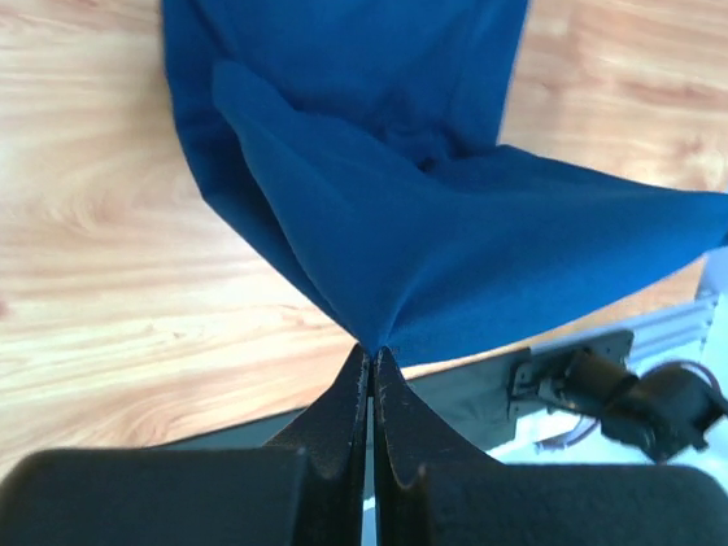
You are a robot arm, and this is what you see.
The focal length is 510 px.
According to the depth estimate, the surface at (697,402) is 0.444 m from the camera.
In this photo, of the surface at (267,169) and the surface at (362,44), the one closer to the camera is the surface at (267,169).
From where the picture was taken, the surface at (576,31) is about 0.412 m away.
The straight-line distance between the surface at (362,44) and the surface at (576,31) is 0.207 m.
